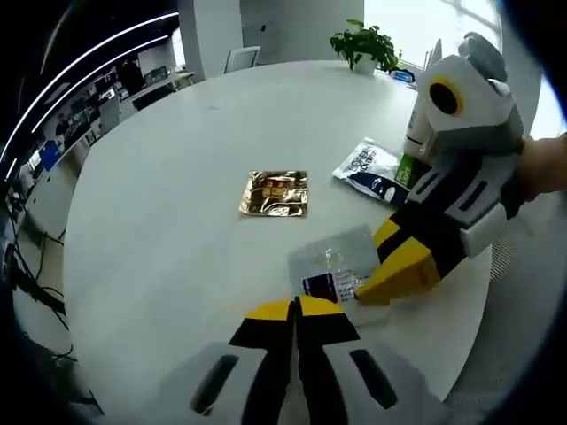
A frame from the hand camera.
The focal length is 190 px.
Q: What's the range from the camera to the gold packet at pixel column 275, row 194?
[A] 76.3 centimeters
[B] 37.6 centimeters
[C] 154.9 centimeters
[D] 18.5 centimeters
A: D
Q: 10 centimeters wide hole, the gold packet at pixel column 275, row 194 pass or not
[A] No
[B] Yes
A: B
